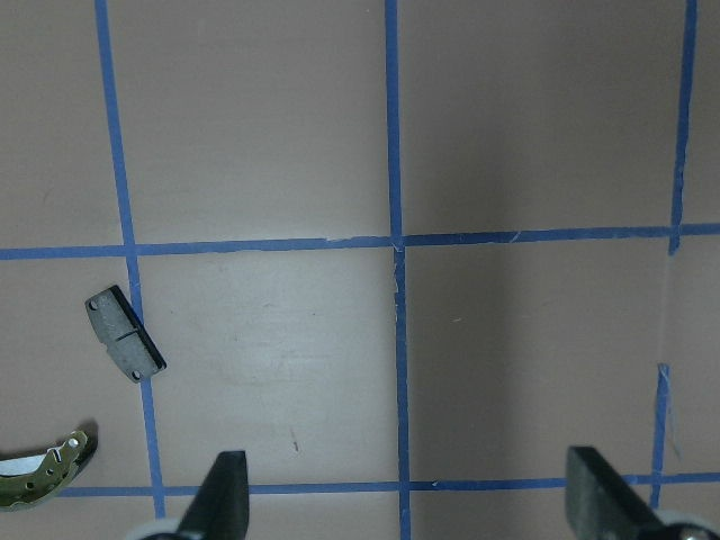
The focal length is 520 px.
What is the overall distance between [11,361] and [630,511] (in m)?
0.54

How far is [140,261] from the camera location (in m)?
0.47

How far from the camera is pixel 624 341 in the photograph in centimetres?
47.3

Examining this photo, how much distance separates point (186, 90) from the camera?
17.28 inches

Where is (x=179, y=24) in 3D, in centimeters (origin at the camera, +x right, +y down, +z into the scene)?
(-15.3, -20.3, 42.9)

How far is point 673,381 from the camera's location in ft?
1.57

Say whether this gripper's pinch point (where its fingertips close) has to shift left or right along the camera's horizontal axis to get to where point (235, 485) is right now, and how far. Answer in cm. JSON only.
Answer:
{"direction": "left", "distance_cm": 4.5}

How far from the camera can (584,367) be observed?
0.48 meters

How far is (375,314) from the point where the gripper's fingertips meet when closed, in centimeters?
31.2

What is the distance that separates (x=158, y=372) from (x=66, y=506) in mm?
175

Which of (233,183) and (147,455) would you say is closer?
(233,183)

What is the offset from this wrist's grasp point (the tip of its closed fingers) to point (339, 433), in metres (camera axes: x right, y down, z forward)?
(-0.036, 0.098, 0.334)

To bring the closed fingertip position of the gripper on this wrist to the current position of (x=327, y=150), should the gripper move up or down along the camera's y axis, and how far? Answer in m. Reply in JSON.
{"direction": "up", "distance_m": 0.160}

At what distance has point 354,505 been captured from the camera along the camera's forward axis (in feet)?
1.67

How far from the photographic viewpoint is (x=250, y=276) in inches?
18.41

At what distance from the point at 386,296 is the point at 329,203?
0.321ft

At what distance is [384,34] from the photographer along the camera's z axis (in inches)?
16.86

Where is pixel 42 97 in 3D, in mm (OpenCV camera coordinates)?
(-275, -147, 442)

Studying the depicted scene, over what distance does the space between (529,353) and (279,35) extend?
0.35 m

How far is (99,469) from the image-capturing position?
19.91 inches

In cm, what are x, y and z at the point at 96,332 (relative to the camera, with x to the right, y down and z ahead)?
(-24.4, 5.8, 47.2)

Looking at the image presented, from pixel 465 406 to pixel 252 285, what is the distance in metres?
0.23

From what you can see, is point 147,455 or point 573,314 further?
point 147,455

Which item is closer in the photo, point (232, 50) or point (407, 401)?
point (232, 50)

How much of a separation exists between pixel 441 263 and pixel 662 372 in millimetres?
229
